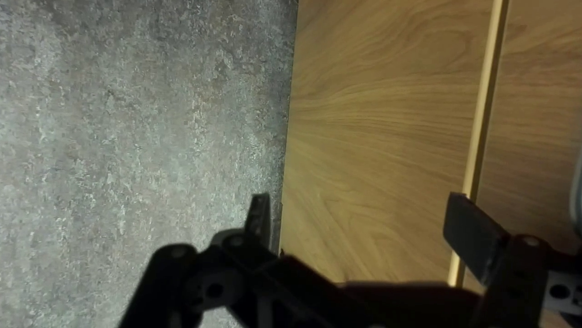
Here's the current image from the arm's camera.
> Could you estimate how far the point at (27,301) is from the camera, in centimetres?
79.6 cm
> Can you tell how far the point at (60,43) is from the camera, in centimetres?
72.7 cm
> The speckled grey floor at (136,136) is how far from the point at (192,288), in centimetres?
76.0 cm
